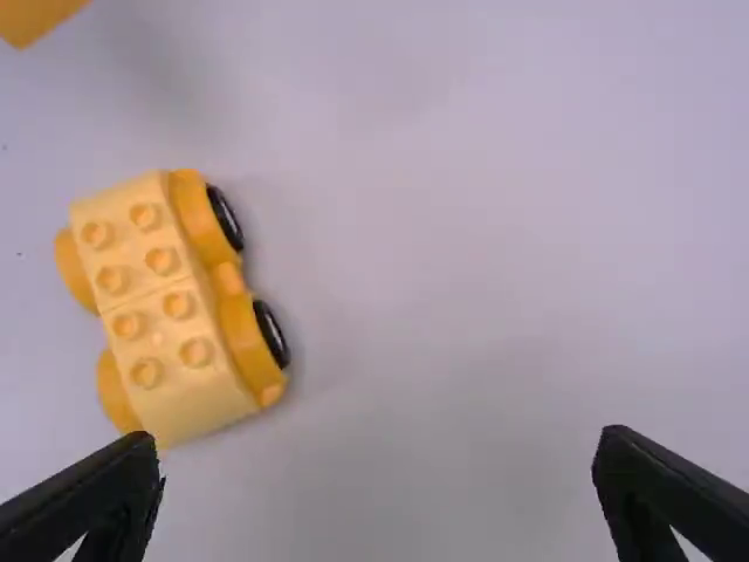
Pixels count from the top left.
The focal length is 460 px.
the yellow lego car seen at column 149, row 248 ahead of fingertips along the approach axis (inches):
2.7
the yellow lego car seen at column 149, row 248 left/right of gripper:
left
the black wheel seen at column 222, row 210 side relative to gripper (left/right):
left
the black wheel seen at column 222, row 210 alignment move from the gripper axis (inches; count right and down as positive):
(-2.3, -0.9)
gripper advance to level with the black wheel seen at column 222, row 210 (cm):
9.5
